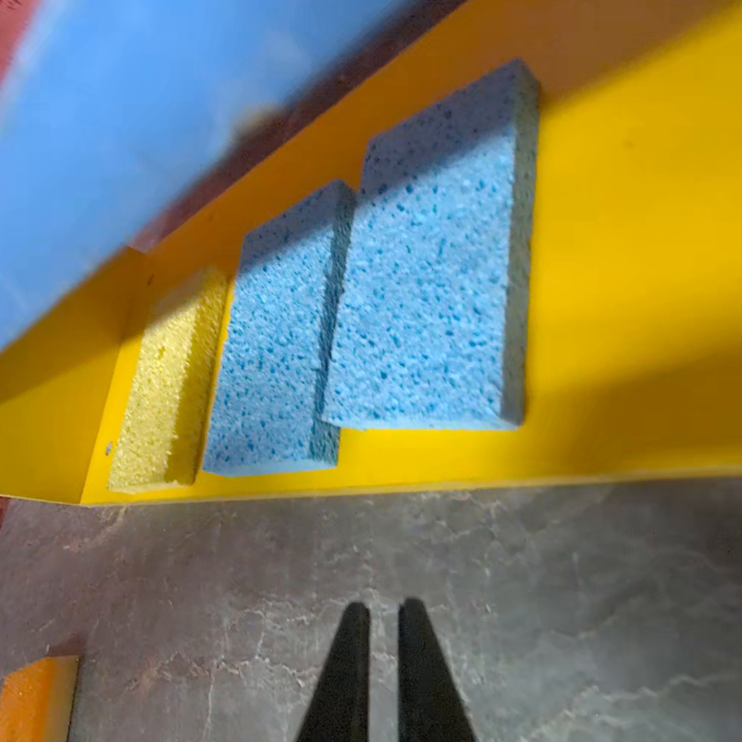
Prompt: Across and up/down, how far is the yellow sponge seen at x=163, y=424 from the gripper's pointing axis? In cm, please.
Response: left: 11.7 centimetres; down: 6.9 centimetres

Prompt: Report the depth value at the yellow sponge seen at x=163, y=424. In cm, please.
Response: 27.4 centimetres

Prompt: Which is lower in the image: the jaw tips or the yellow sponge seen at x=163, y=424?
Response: the jaw tips

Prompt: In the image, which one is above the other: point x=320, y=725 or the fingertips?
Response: the fingertips

